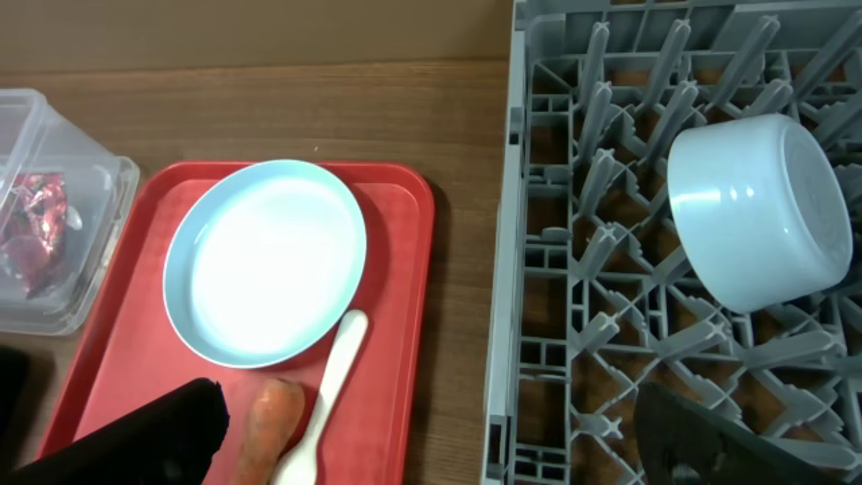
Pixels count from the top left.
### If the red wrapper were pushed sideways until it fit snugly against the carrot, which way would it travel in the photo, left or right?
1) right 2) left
1

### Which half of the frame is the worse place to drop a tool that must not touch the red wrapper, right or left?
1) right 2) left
2

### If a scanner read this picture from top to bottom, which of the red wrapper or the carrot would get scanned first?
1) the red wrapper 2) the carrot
1

